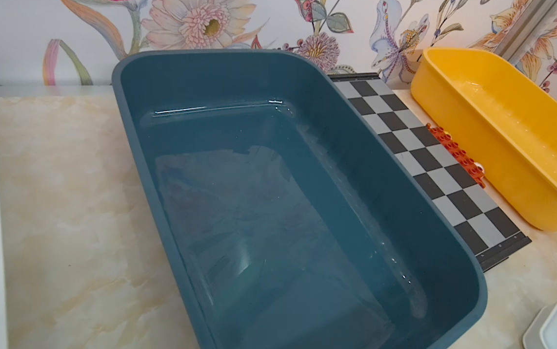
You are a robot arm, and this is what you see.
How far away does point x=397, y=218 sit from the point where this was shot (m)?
~0.345 m
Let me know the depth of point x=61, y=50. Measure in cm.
~38.7 cm
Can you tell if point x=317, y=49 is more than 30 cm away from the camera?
Yep
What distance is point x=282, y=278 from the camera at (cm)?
~29.9 cm
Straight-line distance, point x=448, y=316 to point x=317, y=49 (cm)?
~40.1 cm
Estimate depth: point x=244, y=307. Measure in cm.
~27.2 cm
